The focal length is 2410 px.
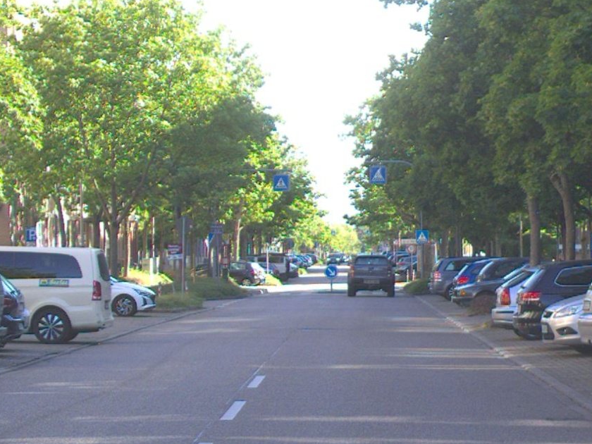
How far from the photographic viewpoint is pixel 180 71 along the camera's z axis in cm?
7489

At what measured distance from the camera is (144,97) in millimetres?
78523

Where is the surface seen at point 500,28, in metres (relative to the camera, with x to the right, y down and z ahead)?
(4.39, -4.14, 51.83)

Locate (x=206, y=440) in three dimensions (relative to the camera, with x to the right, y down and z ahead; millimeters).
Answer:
(-753, 1828, 20326)

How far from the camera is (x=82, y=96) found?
2961 inches

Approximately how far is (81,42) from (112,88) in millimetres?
3935

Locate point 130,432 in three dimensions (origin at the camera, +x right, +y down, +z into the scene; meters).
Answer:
(-1.48, 1.86, 21.55)

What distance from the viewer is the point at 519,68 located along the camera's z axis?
5119cm

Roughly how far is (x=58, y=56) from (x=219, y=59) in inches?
218

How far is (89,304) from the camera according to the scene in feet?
153

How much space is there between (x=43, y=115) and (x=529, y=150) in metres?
22.5

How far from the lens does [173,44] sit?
77.7 m

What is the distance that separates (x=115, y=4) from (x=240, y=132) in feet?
20.9

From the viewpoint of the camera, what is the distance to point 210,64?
73.3 metres

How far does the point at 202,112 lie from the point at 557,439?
5442 cm

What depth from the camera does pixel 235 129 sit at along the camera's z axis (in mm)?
78176

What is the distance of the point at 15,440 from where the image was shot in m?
20.9
